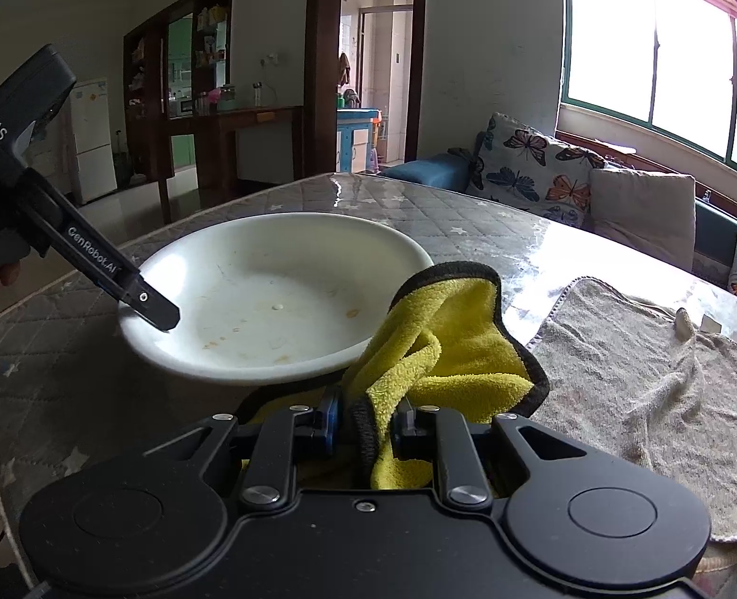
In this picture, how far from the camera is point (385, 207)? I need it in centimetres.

The z-distance from the camera to point (385, 207) is 48.8 cm.

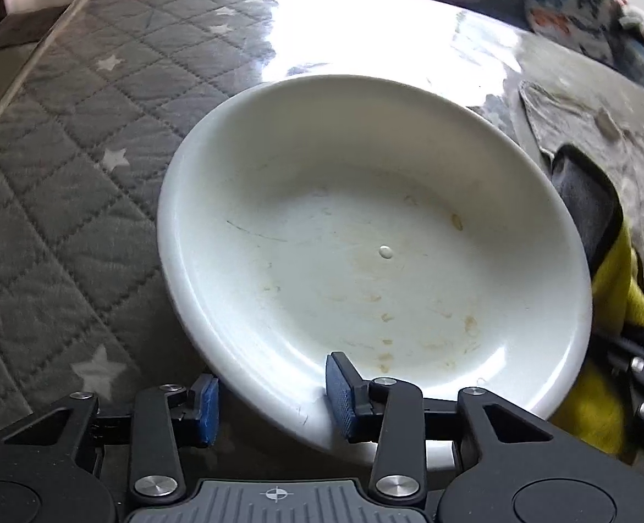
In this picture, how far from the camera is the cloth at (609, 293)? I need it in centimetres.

The z-distance from the camera to the cloth at (609, 293) is 17.9 cm.

